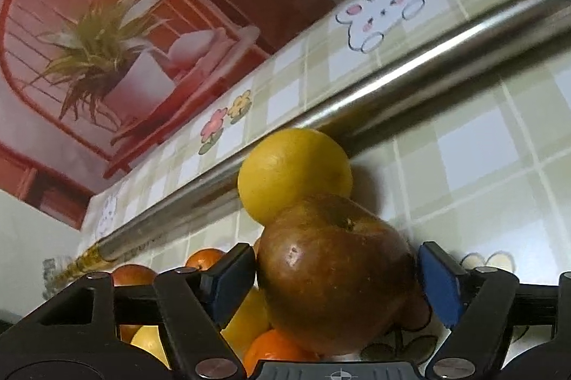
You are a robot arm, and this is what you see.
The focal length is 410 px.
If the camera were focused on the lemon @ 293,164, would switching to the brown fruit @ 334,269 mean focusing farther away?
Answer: No
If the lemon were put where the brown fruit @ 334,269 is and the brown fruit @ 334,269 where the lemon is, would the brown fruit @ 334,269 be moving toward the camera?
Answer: No
